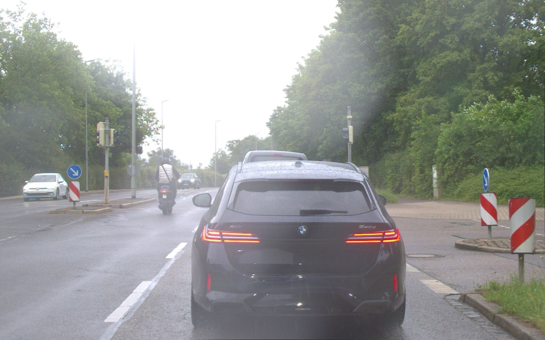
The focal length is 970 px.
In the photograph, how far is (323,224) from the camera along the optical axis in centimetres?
756

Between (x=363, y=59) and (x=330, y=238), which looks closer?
(x=330, y=238)

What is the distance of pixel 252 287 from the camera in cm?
753

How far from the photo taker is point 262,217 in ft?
25.0

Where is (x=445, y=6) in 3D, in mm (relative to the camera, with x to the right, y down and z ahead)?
(8491, -7749, 47193)

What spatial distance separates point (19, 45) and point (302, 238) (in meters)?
63.4

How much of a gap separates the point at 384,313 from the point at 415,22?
46.7 metres

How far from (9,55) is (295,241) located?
68589mm

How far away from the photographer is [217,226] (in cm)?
756

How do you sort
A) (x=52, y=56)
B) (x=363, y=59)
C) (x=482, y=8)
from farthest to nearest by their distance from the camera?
1. (x=52, y=56)
2. (x=363, y=59)
3. (x=482, y=8)

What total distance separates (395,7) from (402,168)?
12.0 meters

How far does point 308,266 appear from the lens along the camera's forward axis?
7.53 metres

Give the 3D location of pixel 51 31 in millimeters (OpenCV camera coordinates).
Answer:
(-16031, -9837, 71262)

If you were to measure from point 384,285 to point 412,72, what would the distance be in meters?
44.7

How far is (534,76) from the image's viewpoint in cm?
4496

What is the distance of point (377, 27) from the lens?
58.6 meters

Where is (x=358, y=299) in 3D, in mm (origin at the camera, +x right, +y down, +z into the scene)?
(684, 1025, 7536)

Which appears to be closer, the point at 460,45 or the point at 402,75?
the point at 460,45

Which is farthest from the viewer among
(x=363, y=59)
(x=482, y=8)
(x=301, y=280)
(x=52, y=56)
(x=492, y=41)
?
(x=52, y=56)

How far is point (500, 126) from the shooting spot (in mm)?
37937

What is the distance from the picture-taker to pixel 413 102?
1866 inches

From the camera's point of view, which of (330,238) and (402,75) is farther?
(402,75)

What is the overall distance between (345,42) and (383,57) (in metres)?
4.19
